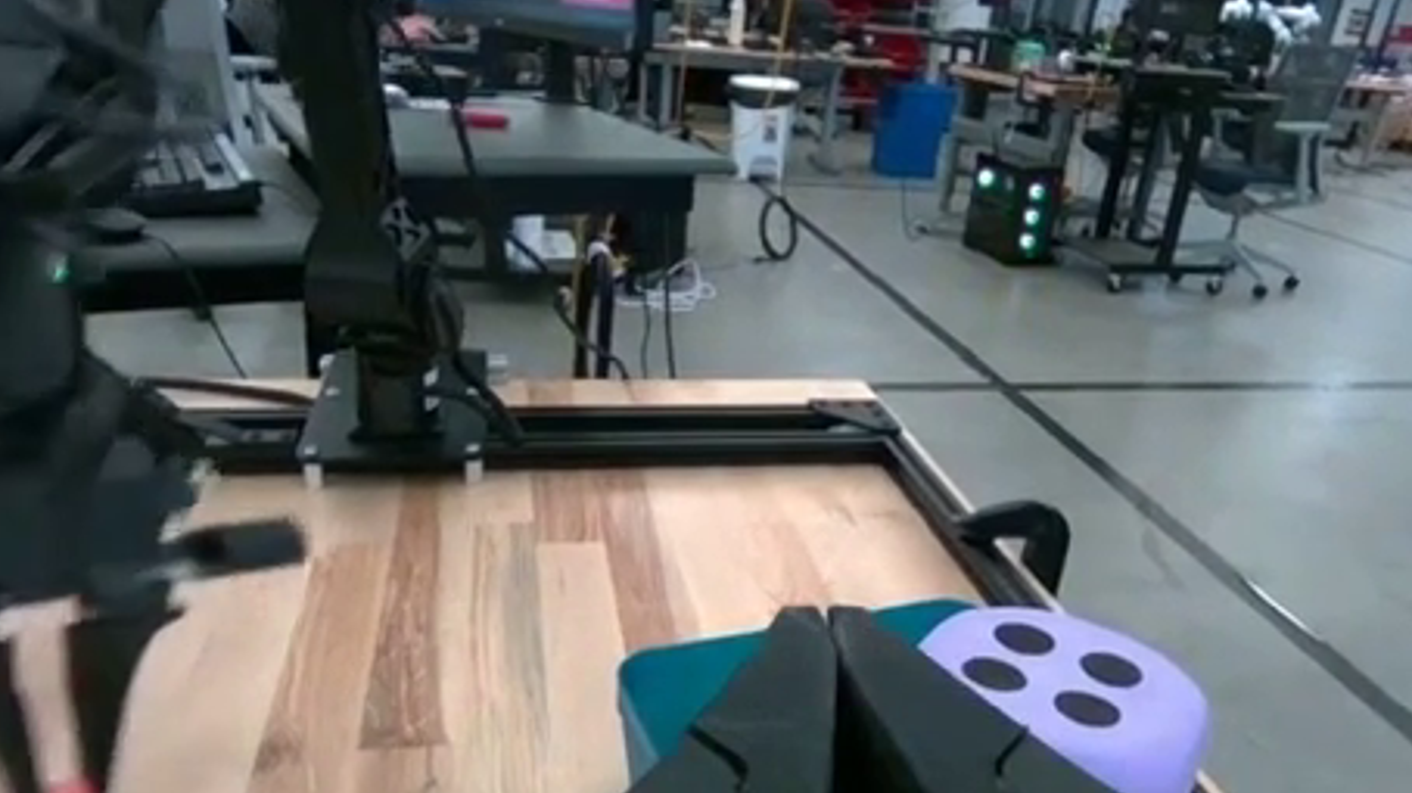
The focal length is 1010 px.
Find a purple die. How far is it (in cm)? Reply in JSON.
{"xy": [1090, 688], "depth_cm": 28.0}
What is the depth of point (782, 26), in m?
4.934
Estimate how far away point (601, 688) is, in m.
0.517
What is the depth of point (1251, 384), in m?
3.623
